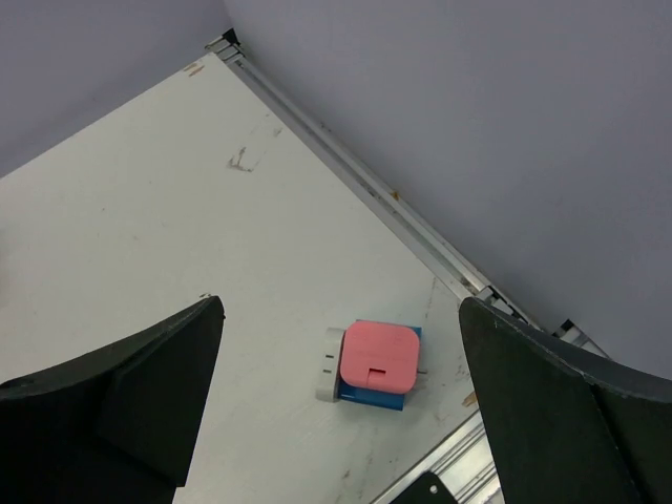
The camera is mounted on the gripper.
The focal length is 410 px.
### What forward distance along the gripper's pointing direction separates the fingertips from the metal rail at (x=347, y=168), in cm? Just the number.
37.2

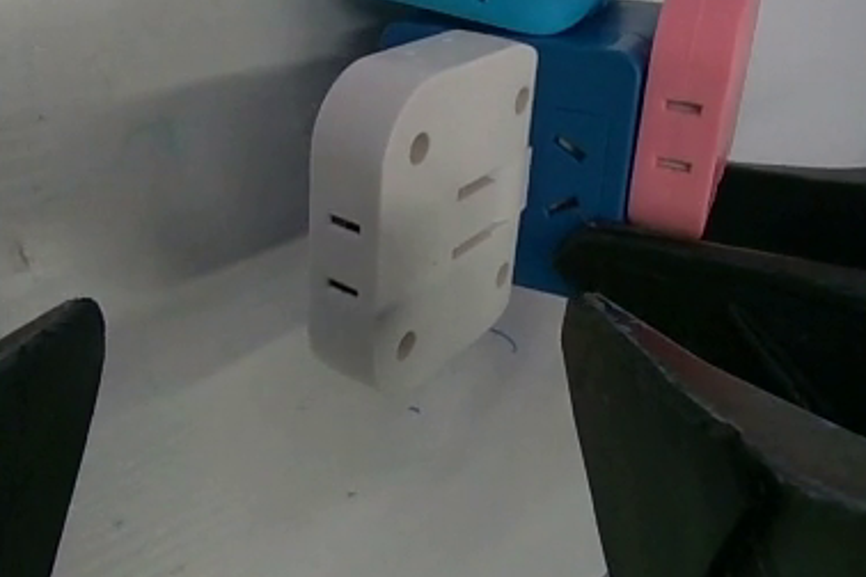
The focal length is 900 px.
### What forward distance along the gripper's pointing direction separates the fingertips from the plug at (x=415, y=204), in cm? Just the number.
2.0

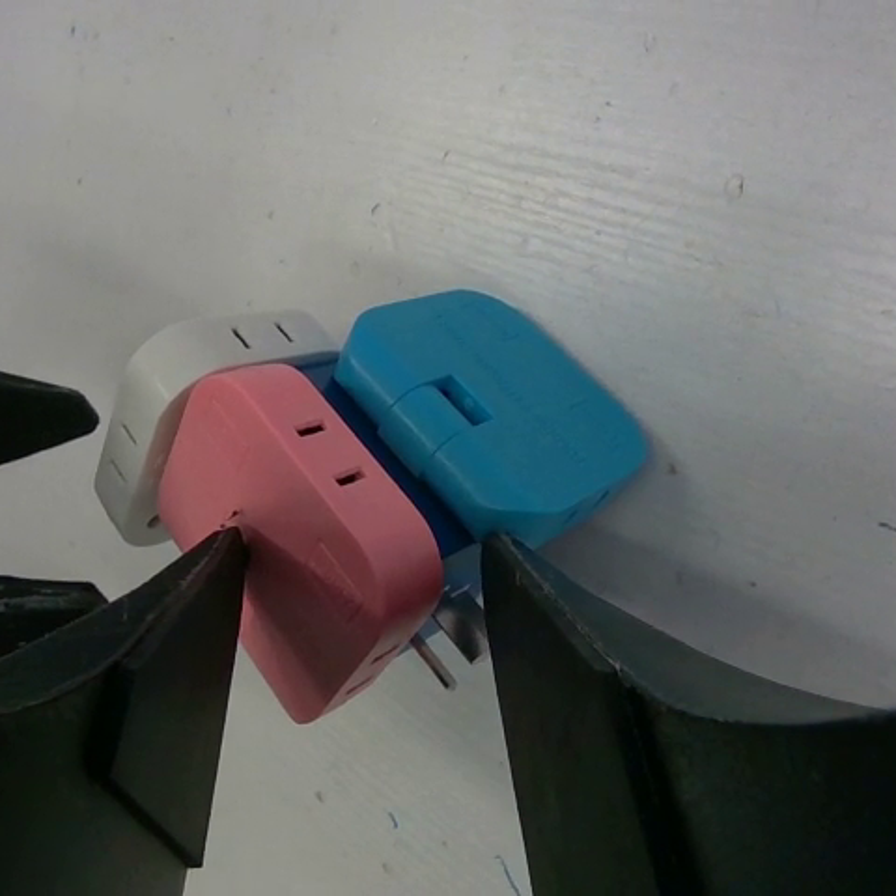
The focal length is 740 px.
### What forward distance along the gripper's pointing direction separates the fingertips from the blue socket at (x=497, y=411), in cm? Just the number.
2.8

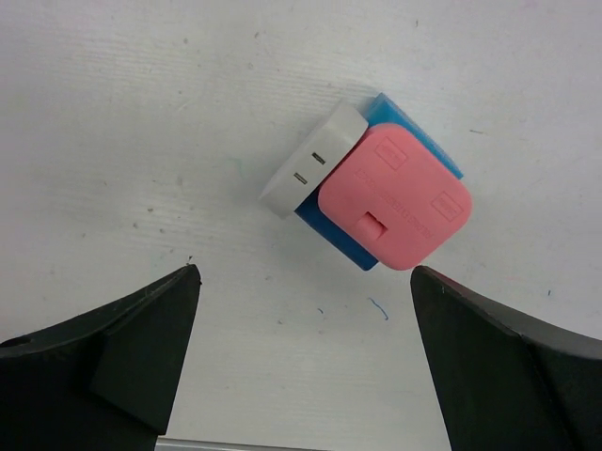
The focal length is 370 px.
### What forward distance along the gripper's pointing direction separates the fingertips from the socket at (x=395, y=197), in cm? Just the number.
4.3

